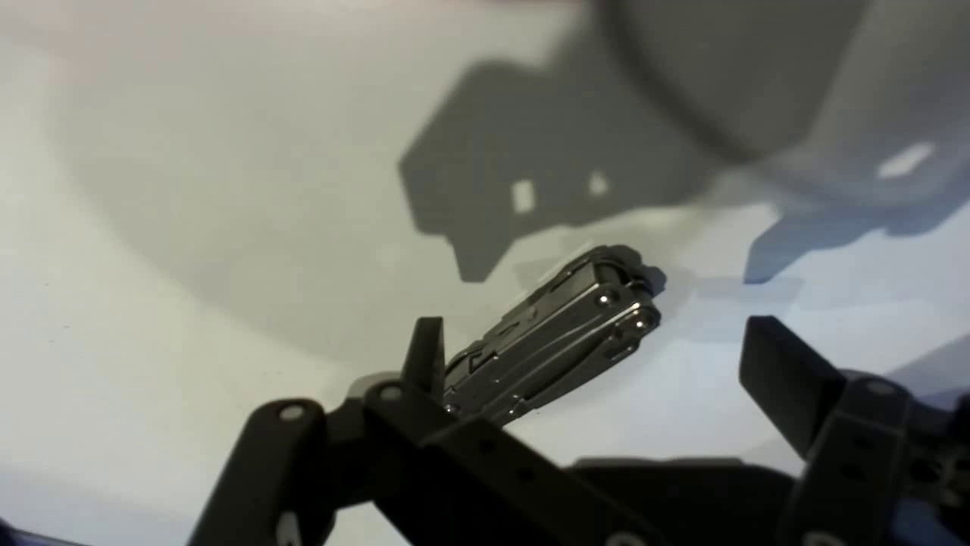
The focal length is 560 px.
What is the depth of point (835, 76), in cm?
13.5
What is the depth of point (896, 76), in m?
0.14
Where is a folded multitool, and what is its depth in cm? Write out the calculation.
Pixel: (554, 349)
Edges: (522, 301), (587, 381)
Size in the image = √((587 - 522)² + (381 - 301)²) = 103 px
Physical size ≈ 3.4 cm
Depth = focal length × physical size / size in the image = 560 × 3.4 / 103 = 18.5 cm
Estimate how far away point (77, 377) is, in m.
0.23
